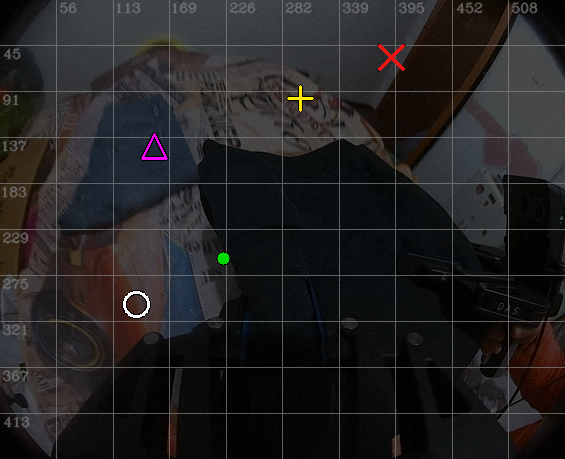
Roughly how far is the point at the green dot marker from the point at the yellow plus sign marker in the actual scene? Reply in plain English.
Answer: distance from the point at the green dot marker to the point at the yellow plus sign marker is roughly 0.472 m
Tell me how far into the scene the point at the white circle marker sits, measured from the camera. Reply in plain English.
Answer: The point at the white circle marker appears at a camera distance of 0.195 m.
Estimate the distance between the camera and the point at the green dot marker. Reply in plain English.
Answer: Measured from the camera, the point at the green dot marker is 0.218 m away.
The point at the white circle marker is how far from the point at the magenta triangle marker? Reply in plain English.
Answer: The actual distance between the point at the magenta triangle marker and the point at the white circle marker is close to 0.270 m.
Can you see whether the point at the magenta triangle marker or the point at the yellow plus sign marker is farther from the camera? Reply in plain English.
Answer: Of the point at the magenta triangle marker and the point at the yellow plus sign marker, the camera is farther from the point at the yellow plus sign marker.
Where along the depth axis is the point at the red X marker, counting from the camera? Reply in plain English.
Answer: In camera coordinates, the point at the red X marker has a depth of 1.454 m.
